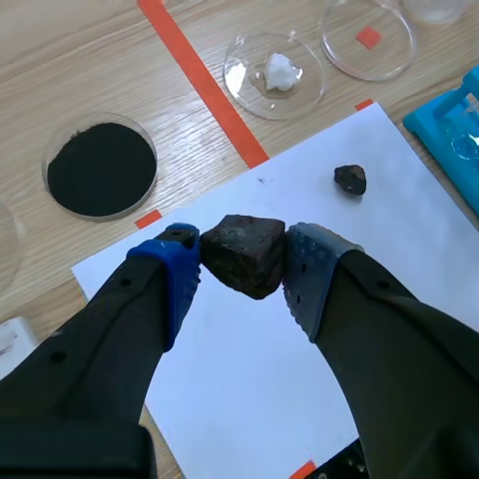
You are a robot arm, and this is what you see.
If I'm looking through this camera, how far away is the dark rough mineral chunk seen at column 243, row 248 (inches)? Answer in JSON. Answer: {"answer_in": 5.3}
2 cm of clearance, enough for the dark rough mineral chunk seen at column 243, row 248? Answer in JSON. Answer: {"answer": false}
